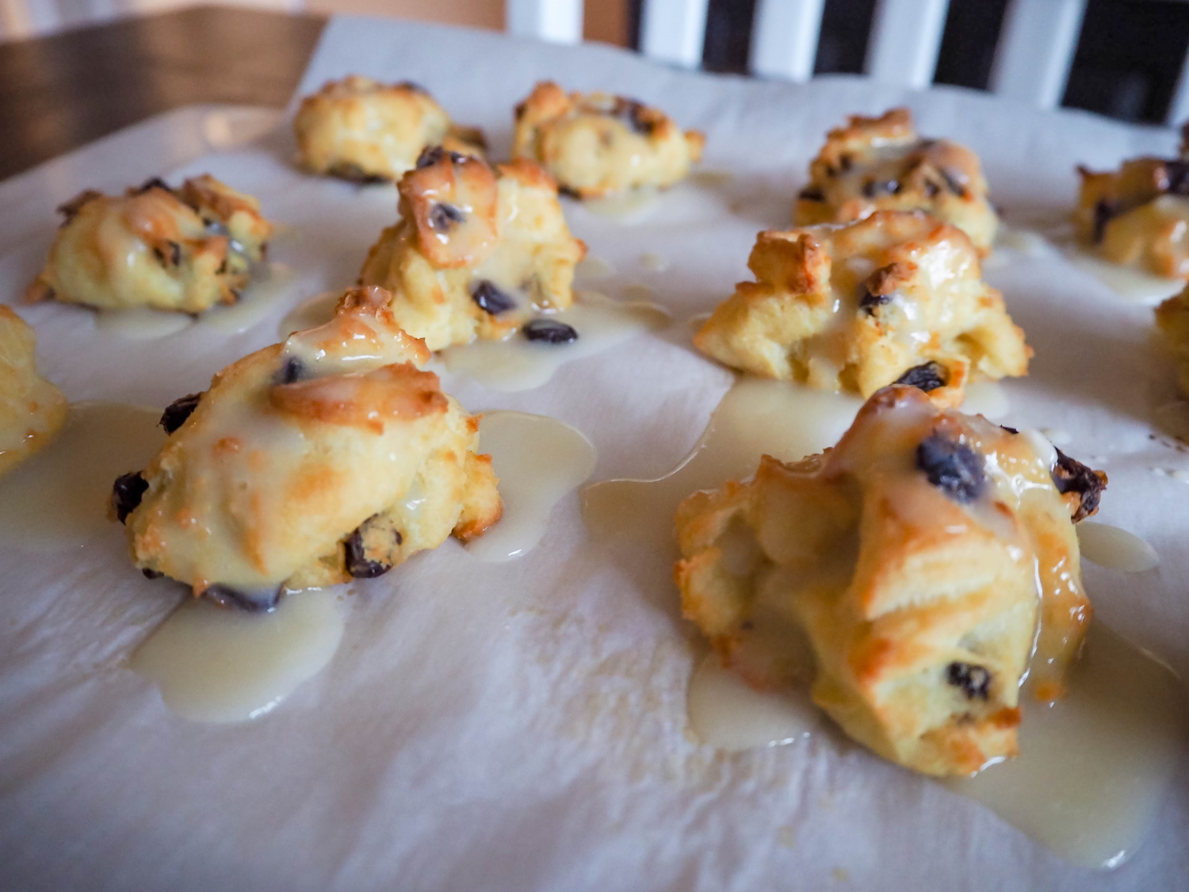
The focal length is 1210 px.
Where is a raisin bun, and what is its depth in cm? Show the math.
Location: (900, 578)
Endpoints: (679, 560), (1082, 592)
Span in the image = sqrt((1082 - 679)^2 + (592 - 560)^2) = 404 px
Actual span: about 6.1 cm
Depth = focal length * actual span / span in the image = 1210 * 6.1 / 404 = 18.3 cm
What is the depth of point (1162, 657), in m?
0.192
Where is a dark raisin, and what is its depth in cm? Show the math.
Location: (951, 466)
Endpoints: (922, 440), (981, 494)
Span in the image = sqrt((981 - 922)^2 + (494 - 440)^2) = 80 px
Actual span: about 1.2 cm
Depth = focal length * actual span / span in the image = 1210 * 1.2 / 80 = 18.1 cm
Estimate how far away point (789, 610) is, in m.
0.189
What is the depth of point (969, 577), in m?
0.174
